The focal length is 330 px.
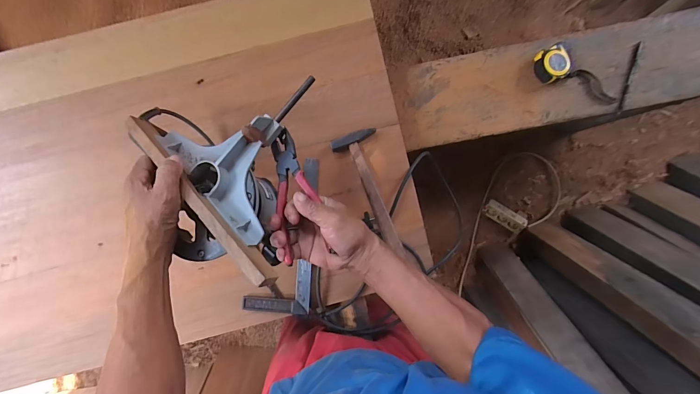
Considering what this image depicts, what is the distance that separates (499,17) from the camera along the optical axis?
99.0cm

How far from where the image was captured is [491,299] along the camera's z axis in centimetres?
119.8

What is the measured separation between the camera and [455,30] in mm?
953

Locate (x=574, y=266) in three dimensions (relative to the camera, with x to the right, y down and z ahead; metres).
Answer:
(0.714, 0.222, 1.081)

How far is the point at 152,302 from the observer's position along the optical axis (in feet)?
1.258

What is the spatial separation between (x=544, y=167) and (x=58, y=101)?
1486 millimetres

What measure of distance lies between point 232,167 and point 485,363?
0.382 metres

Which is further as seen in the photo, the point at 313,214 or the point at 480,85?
the point at 480,85

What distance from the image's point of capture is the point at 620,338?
0.895 m

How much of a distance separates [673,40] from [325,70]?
0.684 m

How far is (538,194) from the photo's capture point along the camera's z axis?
4.317 ft

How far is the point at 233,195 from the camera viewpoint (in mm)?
437

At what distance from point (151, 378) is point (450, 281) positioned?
1139 millimetres

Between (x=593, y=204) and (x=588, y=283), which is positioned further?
(x=593, y=204)

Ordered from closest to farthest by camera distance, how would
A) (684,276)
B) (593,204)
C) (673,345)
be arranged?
(673,345)
(684,276)
(593,204)

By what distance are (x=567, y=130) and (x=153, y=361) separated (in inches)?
54.53

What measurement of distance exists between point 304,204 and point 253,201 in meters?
0.066

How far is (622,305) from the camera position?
3.050 feet

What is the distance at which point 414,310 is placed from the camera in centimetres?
43.1

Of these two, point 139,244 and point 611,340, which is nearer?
point 139,244

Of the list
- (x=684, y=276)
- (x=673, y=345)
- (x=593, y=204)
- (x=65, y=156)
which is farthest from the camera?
(x=593, y=204)

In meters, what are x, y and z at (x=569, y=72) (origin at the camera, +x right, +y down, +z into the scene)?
(0.433, -0.245, 0.667)

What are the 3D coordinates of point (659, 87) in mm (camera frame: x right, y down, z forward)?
(629, -224, 690)
